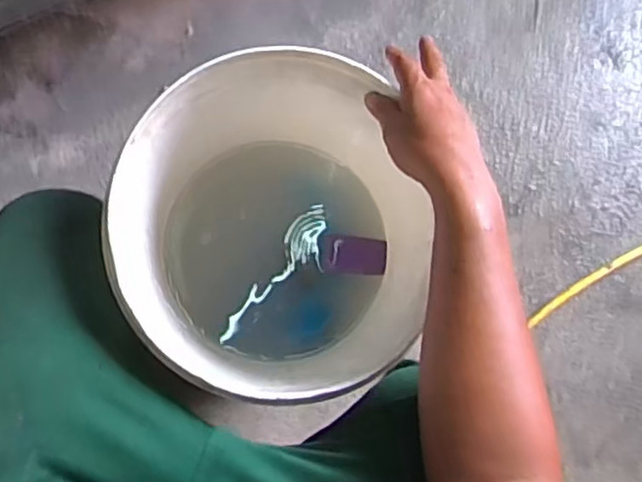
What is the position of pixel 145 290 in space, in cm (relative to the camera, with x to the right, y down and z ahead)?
(-17.2, 4.9, 65.7)

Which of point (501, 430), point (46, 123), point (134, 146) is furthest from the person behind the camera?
point (46, 123)

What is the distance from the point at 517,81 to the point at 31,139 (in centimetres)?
70.3

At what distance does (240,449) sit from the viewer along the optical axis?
1.819 feet

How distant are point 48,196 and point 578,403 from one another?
750 millimetres

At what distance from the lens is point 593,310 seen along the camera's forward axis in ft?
3.17

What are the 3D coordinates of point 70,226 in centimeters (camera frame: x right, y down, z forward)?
(-22.0, -1.3, 58.9)

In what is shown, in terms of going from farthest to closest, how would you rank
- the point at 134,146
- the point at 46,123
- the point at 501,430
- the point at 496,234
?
1. the point at 46,123
2. the point at 134,146
3. the point at 496,234
4. the point at 501,430

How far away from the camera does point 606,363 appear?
0.95 metres

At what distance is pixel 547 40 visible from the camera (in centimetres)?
100.9

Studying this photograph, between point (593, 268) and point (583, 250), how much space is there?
0.03m

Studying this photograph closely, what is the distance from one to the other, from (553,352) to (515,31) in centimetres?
47.8

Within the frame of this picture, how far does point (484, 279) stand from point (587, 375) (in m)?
0.54

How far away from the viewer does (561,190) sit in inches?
38.83

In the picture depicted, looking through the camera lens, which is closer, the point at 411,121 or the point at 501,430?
the point at 501,430

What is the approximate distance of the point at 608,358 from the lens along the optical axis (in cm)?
95.4

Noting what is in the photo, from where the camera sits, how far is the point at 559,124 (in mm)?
997

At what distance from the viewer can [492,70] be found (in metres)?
1.00

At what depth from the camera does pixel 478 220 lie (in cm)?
51.8

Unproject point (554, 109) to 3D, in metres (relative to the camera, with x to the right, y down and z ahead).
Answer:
(0.348, -0.196, 1.000)

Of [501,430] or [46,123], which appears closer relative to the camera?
[501,430]

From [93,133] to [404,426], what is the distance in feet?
2.06

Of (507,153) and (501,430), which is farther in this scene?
(507,153)
